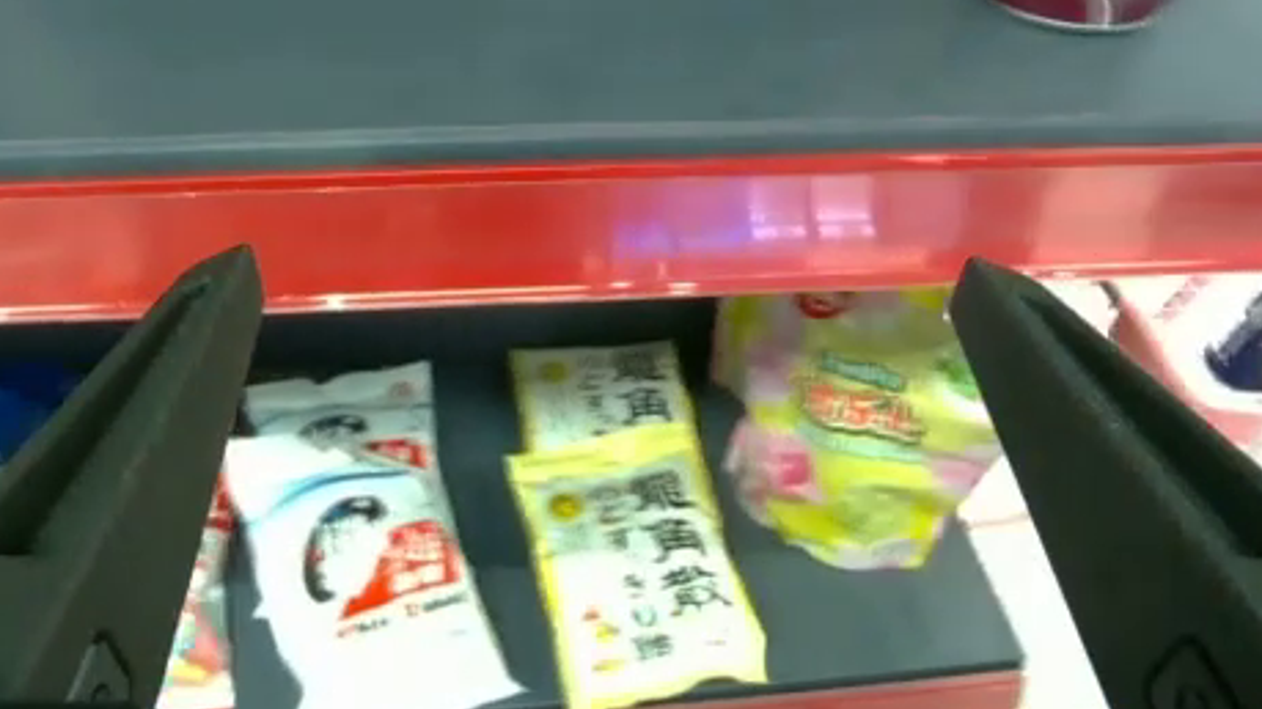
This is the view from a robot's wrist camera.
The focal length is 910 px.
If this camera image were flipped horizontally once, which side of the yellow packet near [652, 622] would the white packet near [372, 611] be on: right or left?
Right.
If someone at the camera is told to take the leftmost of the two, which do they pick, the white packet near [372, 611] or the yellow packet near [652, 622]?
The white packet.
